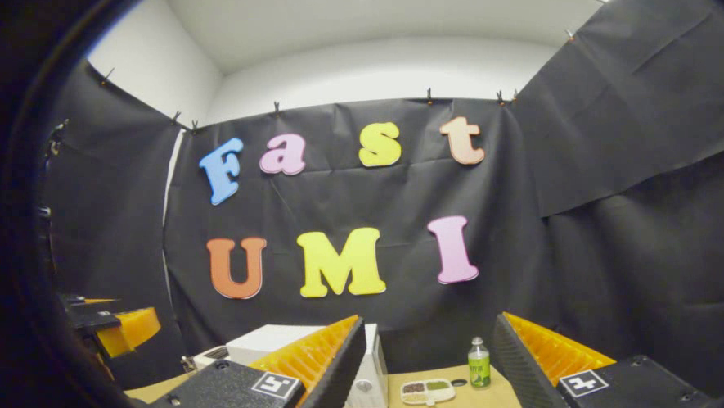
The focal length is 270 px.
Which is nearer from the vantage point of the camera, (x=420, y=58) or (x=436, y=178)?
(x=436, y=178)

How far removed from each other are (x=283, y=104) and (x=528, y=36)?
247.3 cm

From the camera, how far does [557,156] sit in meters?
0.822

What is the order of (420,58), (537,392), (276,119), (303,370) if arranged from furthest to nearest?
1. (420,58)
2. (276,119)
3. (303,370)
4. (537,392)

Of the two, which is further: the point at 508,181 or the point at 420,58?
the point at 420,58

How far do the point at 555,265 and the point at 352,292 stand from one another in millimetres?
845

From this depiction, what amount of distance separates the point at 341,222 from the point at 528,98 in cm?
112.0

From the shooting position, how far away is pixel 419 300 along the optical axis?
949 millimetres

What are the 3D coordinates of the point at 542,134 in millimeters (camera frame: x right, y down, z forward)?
(770, -364, 912)

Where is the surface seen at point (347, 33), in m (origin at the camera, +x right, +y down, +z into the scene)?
(-0.245, -1.742, 1.908)

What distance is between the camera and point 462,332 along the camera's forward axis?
881mm

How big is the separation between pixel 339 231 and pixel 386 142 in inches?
20.28

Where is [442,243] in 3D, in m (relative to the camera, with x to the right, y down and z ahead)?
(0.319, 0.182, 1.004)

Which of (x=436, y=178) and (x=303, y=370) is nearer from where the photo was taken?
(x=303, y=370)

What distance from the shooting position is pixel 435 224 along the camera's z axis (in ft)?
3.405

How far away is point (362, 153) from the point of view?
1200 millimetres

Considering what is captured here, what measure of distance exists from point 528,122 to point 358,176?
2.853 ft

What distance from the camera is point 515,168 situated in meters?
1.040

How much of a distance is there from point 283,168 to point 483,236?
3.164 feet

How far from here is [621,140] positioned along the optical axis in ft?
1.580

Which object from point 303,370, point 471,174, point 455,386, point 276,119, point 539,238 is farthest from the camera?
point 276,119

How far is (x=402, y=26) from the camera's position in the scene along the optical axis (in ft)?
6.104

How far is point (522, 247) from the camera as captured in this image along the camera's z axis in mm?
916
